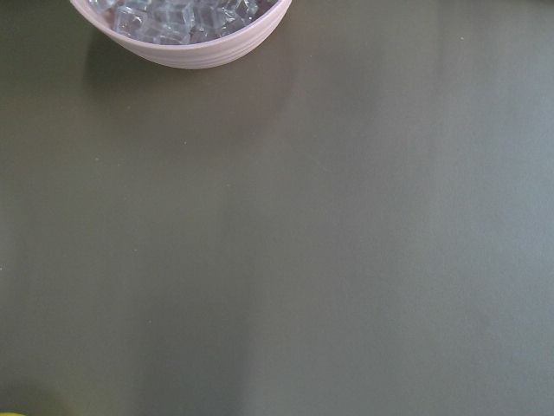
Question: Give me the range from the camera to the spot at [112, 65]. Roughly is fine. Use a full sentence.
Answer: The z-distance from the camera to the spot at [112, 65] is 0.39 metres.

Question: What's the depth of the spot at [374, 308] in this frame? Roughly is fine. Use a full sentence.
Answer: The image puts the spot at [374, 308] at a depth of 0.35 metres.

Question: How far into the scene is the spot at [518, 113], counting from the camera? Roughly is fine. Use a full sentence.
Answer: The distance from the camera to the spot at [518, 113] is 0.38 metres.

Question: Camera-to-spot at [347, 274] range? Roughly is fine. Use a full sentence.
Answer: From where the picture was taken, the spot at [347, 274] is about 0.35 metres away.

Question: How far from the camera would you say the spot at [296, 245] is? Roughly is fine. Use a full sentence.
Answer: Measured from the camera, the spot at [296, 245] is 0.36 metres away.

